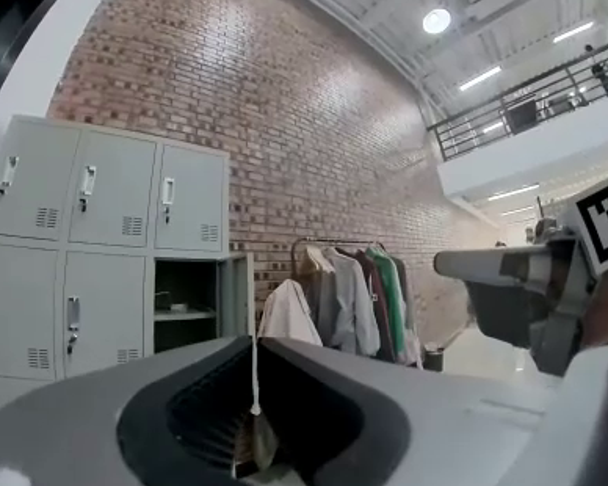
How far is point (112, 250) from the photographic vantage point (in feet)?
1.95

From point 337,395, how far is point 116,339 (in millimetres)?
814

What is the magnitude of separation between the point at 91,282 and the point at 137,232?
222 millimetres

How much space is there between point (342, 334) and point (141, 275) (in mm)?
1143

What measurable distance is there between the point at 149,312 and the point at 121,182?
18.08 inches

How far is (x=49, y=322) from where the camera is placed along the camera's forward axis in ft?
1.41

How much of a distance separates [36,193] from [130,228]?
33.9 centimetres

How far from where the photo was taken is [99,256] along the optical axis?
0.57m

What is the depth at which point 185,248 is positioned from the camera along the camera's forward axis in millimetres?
774

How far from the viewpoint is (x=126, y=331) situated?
0.60 m

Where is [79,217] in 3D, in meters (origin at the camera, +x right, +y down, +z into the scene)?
(-0.695, -0.071, 0.529)

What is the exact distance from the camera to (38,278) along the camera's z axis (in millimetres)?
421

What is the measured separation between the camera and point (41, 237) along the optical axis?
0.44 metres

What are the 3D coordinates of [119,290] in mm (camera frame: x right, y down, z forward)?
(-572, 165, 601)

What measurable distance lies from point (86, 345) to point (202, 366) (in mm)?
787

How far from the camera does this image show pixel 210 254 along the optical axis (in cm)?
83.9

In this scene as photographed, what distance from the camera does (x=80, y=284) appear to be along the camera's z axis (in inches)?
20.35

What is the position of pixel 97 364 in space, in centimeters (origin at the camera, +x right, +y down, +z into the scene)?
(-60.3, 39.6, 51.3)
